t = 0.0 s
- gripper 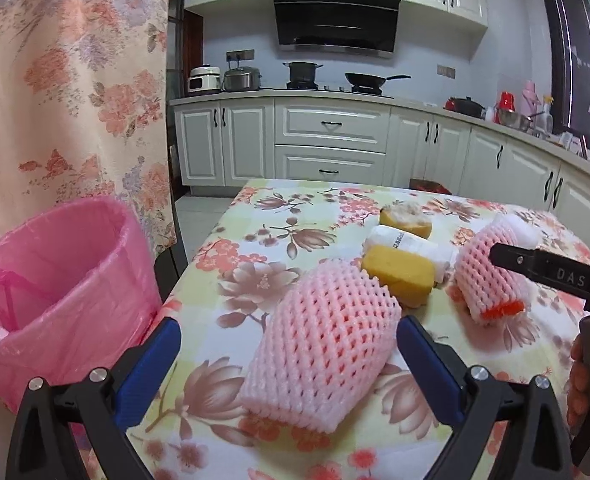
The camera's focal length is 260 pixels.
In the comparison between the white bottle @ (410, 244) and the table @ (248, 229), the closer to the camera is the white bottle.
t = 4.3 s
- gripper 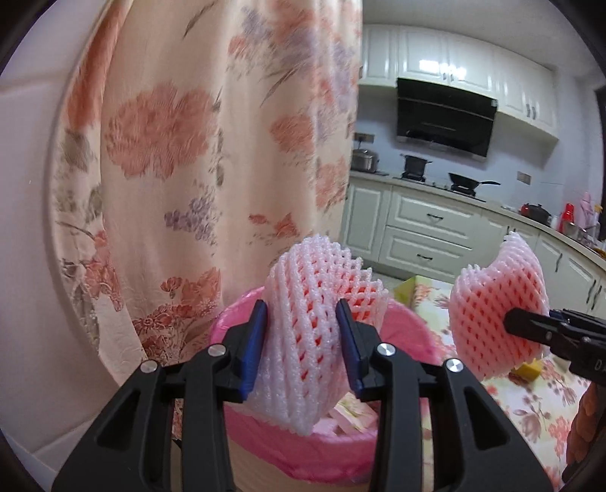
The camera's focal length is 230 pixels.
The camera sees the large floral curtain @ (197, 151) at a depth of 0.193m.
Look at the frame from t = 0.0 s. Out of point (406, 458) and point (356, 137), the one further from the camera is point (356, 137).
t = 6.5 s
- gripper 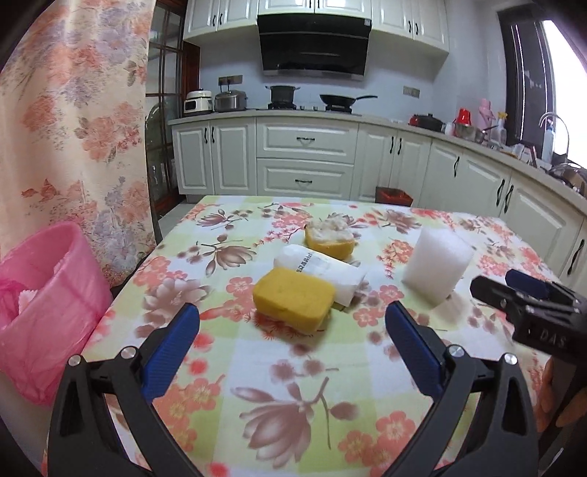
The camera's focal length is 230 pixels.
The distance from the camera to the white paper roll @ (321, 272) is 0.224m.
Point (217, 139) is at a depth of 1.561m.
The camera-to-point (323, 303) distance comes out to 0.184m.
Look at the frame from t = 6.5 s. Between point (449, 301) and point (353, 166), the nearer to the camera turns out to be point (449, 301).
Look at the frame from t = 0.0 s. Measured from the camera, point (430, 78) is 1.656m away.
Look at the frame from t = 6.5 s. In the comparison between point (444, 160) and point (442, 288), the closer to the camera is point (442, 288).
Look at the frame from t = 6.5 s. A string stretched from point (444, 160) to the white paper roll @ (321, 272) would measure 1.489m.
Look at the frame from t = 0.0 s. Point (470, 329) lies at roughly 0.188m from the camera.
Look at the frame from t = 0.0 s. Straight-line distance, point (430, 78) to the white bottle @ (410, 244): 2.181m.
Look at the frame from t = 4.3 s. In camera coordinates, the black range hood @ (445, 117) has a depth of 1.480m.
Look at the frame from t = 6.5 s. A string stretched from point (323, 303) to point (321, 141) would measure 1.528m.
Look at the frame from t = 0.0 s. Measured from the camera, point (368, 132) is 1.522m away.
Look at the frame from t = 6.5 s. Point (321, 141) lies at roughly 1.493m from the camera.
